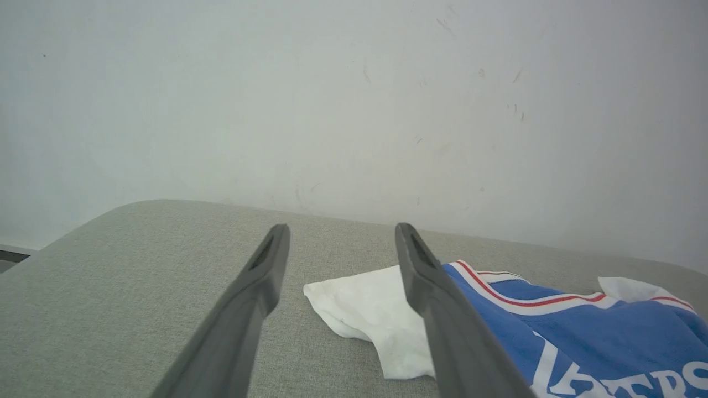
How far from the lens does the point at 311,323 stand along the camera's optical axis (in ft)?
0.833

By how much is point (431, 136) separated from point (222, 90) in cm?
42.3

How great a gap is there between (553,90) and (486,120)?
0.125 m

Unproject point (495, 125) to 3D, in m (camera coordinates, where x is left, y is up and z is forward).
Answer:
(-0.274, 0.127, 0.525)

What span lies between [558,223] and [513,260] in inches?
12.00

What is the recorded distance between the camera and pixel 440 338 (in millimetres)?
67

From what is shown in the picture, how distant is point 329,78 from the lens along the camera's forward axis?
1.681ft

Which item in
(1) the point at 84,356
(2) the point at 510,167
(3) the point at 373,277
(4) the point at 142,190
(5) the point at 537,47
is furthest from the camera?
(4) the point at 142,190

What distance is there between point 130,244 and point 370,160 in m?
0.417

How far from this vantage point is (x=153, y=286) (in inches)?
10.93

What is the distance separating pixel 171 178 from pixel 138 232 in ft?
0.995

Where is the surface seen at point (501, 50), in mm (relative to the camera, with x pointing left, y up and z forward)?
(-258, 247, 469)

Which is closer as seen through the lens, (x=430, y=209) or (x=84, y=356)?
(x=84, y=356)

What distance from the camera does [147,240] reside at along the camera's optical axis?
1.156 feet

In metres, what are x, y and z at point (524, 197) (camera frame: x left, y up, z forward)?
(-0.368, -0.013, 0.585)

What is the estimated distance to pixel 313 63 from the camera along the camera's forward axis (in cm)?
50.3

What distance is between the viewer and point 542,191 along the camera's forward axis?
57.5 centimetres

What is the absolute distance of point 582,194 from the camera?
1.876 feet

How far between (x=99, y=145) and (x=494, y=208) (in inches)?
35.49

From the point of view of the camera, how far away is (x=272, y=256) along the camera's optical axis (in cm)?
8.7

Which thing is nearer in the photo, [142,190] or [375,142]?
[375,142]

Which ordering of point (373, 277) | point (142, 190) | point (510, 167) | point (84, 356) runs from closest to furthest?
1. point (84, 356)
2. point (373, 277)
3. point (510, 167)
4. point (142, 190)

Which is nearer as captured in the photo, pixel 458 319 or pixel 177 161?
pixel 458 319
